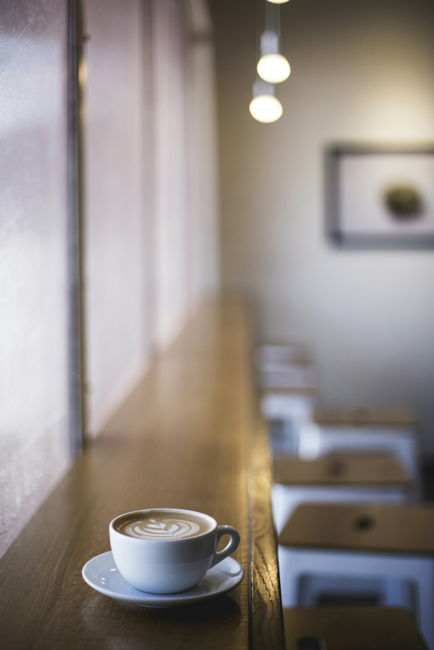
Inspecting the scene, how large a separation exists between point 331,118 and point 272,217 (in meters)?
0.86

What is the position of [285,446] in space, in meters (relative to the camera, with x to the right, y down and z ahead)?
(0.48, 0.85, 4.33)

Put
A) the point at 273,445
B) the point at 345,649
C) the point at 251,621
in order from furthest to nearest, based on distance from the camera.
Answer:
1. the point at 273,445
2. the point at 345,649
3. the point at 251,621

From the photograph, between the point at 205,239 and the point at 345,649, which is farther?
the point at 205,239

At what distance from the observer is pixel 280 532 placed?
1.43 metres

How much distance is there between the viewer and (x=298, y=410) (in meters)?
3.34

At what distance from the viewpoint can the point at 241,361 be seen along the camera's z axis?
2414 mm

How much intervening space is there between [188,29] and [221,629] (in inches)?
156

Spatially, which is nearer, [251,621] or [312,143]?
[251,621]

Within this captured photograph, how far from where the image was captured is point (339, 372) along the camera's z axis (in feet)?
16.0

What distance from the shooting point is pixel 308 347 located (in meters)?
4.82

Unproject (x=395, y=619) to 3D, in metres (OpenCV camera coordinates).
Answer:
(0.33, 0.54, 1.14)

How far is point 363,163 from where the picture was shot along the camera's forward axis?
15.4 feet

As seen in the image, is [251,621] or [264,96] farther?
[264,96]

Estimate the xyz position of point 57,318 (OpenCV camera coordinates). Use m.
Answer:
(-0.27, -0.01, 1.07)

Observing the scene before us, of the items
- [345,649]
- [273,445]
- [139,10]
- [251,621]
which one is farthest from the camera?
[273,445]

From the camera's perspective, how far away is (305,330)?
190 inches

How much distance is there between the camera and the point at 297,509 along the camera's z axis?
5.03ft

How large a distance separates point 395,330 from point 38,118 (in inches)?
168

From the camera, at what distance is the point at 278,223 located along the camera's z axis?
15.6ft

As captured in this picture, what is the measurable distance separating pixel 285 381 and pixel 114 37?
7.93ft

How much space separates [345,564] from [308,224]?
3.66m

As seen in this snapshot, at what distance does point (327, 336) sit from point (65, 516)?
4097mm
